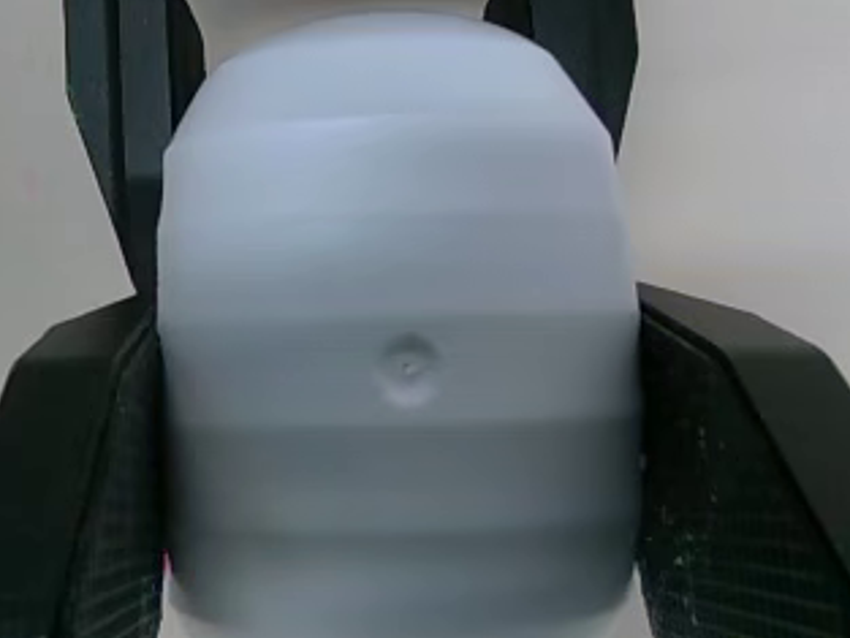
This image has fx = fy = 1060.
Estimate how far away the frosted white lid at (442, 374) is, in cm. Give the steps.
True size: about 3.9 cm
Edges: (167, 374), (636, 374)
Size in pixels = 636 - 167 = 469 px
Depth = focal length * true size / size in pixels = 1060 * 3.9 / 469 = 8.8 cm
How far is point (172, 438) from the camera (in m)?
0.088
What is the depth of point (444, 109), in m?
0.085
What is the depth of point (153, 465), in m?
0.085
